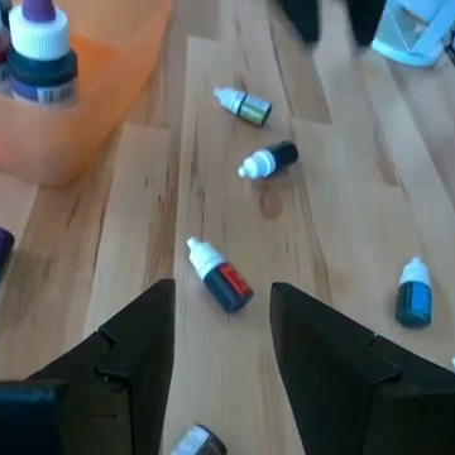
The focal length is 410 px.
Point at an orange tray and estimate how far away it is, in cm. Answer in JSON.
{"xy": [37, 143], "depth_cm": 22.5}
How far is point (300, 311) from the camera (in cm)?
8.7
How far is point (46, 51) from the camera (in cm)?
19.6
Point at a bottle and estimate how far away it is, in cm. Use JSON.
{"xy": [43, 61], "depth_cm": 19.8}
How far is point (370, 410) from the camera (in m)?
0.06
